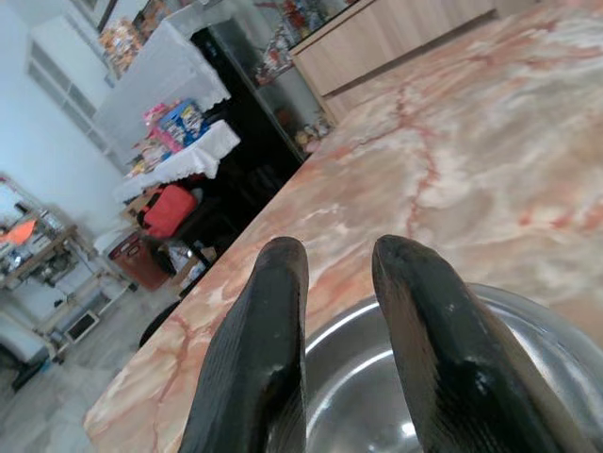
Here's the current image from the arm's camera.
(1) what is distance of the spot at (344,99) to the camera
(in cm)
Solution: Around 119.3 centimeters.
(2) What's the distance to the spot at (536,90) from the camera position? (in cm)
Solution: Around 41.1 centimeters.
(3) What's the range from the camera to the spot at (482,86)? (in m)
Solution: Around 0.501 meters.
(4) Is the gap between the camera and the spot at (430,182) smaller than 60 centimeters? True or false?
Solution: True.
